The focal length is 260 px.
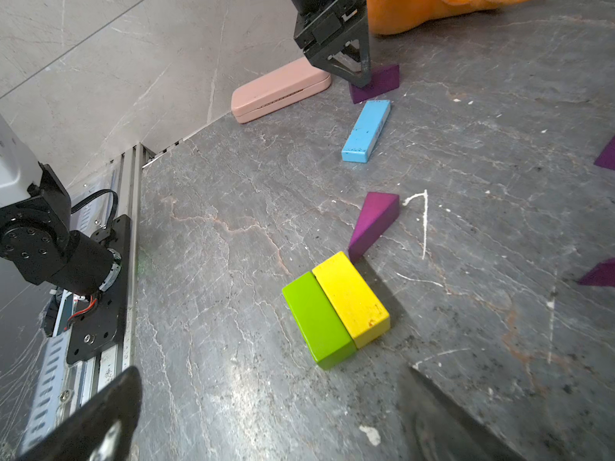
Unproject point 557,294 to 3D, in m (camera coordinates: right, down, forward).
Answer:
(0.162, 0.039, 0.193)

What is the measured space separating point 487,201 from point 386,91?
0.195 meters

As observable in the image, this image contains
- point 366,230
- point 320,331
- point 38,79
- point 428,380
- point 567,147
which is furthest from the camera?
point 38,79

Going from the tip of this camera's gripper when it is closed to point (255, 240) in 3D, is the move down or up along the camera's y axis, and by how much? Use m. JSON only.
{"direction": "up", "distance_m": 0.040}

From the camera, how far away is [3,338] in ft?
1.021

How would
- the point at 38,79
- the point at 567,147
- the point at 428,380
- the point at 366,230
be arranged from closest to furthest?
the point at 428,380 → the point at 366,230 → the point at 567,147 → the point at 38,79

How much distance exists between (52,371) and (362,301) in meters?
0.354

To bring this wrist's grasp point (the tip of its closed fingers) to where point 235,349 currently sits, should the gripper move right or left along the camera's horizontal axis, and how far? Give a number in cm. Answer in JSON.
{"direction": "left", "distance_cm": 5.4}

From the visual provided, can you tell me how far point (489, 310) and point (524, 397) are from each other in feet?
0.156

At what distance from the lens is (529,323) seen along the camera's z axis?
188 millimetres

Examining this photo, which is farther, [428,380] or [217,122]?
[217,122]

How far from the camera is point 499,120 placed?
11.12 inches

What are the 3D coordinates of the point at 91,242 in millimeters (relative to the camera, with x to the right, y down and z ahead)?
(-265, 14, 285)

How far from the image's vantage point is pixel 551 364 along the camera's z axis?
0.572 feet

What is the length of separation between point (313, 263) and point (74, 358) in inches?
11.08

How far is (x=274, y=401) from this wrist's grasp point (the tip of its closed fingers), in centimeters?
12.6

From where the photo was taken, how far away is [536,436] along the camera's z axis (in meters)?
0.160

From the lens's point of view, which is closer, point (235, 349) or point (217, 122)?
point (235, 349)

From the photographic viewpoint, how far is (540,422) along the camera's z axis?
0.162 metres

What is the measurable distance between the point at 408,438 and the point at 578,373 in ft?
0.469

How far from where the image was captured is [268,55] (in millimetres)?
528

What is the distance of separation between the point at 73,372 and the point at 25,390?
7.2 centimetres

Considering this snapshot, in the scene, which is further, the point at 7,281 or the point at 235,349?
the point at 7,281

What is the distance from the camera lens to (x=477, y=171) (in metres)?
0.257

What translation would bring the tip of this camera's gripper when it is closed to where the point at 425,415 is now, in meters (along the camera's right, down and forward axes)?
(0.047, 0.001, -0.011)

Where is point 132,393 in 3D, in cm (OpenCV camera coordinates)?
(-5.9, 5.1, 8.0)

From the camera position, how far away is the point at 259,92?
1.344 feet
